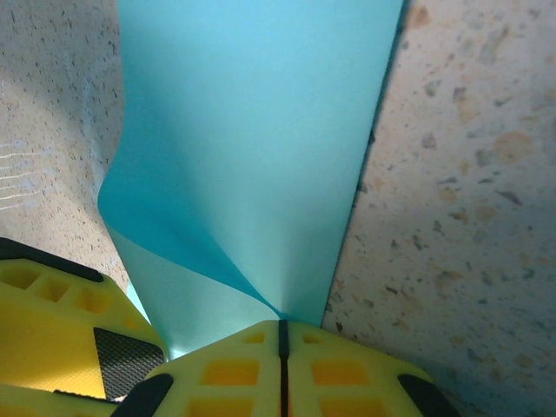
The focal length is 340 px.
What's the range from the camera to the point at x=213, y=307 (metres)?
approx. 0.111 metres
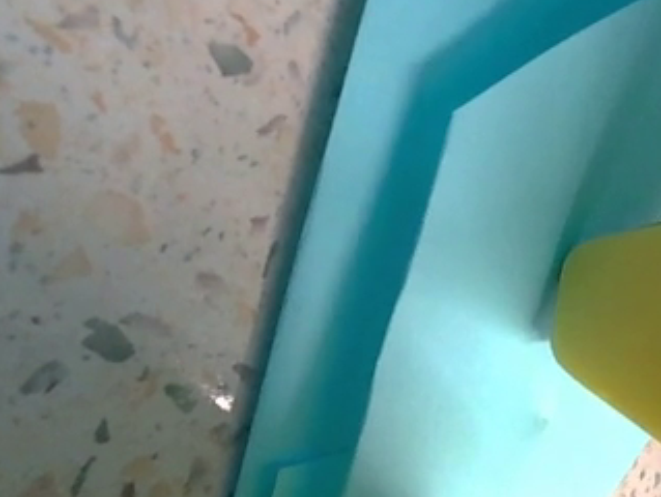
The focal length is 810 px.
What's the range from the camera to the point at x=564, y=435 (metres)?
approx. 0.117 metres
